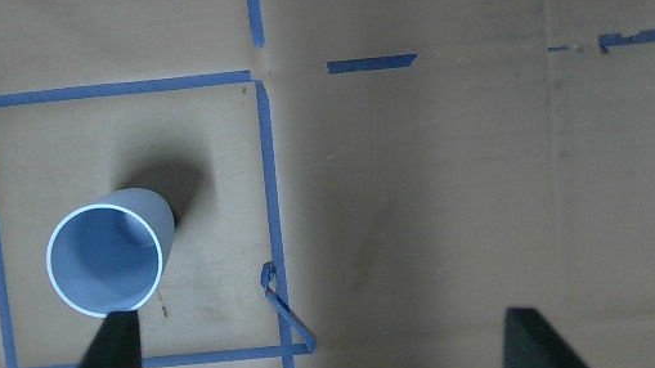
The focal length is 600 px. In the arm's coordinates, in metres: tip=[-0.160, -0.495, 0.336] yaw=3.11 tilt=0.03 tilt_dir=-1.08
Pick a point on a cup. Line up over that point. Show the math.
Cup: at (108, 250)
Where the gripper would land: (299, 137)
Error right in the picture ~ -0.155 m
Error up in the picture ~ -0.088 m
Picture right, in the arm's axes = (cos(yaw), sin(yaw)) = (cos(3.11), sin(3.11)) = (-1.000, 0.032)
Picture up, in the arm's axes = (-sin(yaw), cos(yaw)) = (-0.032, -1.000)
Move = error right * picture right + error up * picture up = -0.155 * (-1.000, 0.032) + (-0.088) * (-0.032, -1.000) = (0.158, 0.083) m
Goal = tip + move = (-0.160, -0.495) + (0.158, 0.083) = (-0.002, -0.412) m
Distance to move = sqrt(0.158**2 + 0.083**2) = 0.178 m
Lined up to begin with (within 0.02 m)? 0.178 >= 0.02, so no
